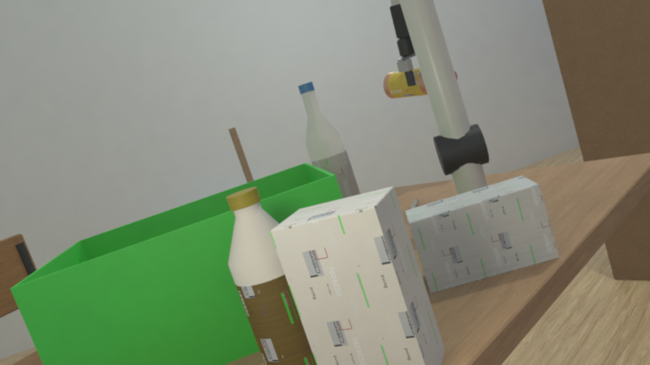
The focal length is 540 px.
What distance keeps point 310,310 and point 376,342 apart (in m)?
0.06

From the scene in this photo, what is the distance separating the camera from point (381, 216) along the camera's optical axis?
1.414 feet

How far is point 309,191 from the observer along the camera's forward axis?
62.9 cm

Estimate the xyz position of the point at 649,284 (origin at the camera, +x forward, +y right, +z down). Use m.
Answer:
(1.861, 1.127, 0.354)

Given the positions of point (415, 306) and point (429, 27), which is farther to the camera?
point (429, 27)

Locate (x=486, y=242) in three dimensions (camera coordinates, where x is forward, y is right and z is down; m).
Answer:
(0.623, 0.188, 0.070)

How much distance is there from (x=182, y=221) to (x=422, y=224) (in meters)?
0.41

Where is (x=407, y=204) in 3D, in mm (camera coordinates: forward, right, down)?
(1117, 172, 46)

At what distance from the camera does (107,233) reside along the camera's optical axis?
841 millimetres

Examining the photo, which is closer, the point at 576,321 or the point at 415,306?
the point at 415,306

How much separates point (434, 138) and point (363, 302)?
470 mm

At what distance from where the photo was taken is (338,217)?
17.09 inches

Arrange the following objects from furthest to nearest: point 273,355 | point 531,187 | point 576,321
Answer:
point 576,321
point 531,187
point 273,355

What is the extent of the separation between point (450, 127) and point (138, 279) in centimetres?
51.1

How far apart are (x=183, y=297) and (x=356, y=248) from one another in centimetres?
27.3

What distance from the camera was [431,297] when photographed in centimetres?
62.9

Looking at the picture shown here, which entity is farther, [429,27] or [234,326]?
[429,27]

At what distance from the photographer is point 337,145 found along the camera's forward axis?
41.70 inches

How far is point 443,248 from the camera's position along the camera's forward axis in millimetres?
628

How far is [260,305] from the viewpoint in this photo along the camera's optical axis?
48.7 cm

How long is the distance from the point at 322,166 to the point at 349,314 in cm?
62.4

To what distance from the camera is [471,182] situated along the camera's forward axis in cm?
85.1

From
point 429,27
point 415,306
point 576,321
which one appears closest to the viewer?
point 415,306
